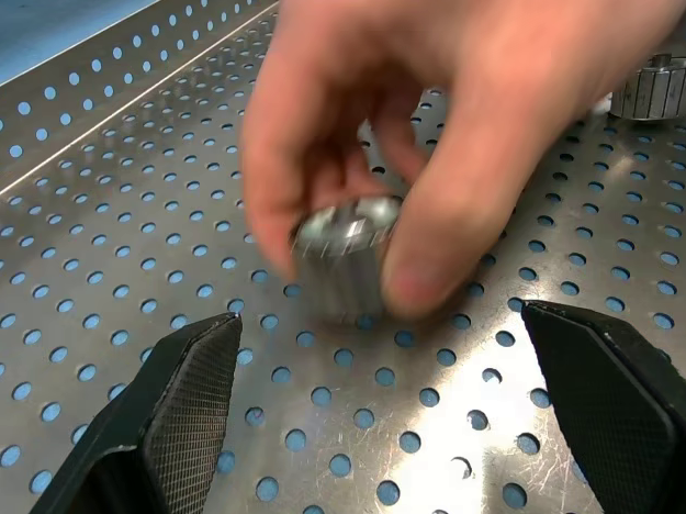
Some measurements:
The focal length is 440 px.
Looking at this photo, what's the depth of the metal roller located at <347, 254>? Use mm. Reply in plain English. The depth of the metal roller located at <347, 254> is 132 mm.
How far is point <287, 142> from where the picture was taken? Use mm. Reply in plain English. Point <287, 142> sits 131 mm from the camera.
closest to cam between point <3, 154> and point <297, 196>? Reply in plain English. Between point <3, 154> and point <297, 196>, the one closer to the camera is point <297, 196>.
What's the camera depth reading for point <426, 478>? Use mm. Reply in plain English. Along the camera's viewing axis, point <426, 478> is 139 mm out.
